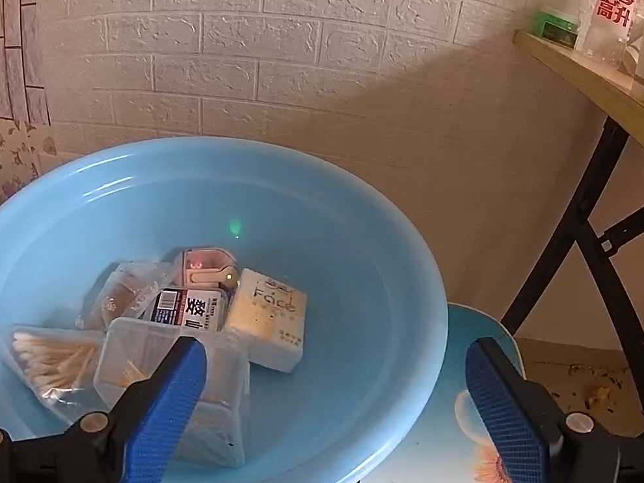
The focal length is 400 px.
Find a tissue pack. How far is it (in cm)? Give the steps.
Location: (268, 319)
Endpoints: (230, 309), (304, 334)
Span in the image = √((304 − 230)² + (334 − 309)²) = 78 px
Real span ≈ 4.7 cm
Depth = focal length × real span / span in the image = 400 × 4.7 / 78 = 24.1 cm
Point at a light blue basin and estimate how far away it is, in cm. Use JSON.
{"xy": [334, 241], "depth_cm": 25.2}
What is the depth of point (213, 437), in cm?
14.5
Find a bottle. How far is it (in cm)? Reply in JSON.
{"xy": [614, 1], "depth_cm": 36.2}
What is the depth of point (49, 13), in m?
0.538
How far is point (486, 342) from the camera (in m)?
0.106
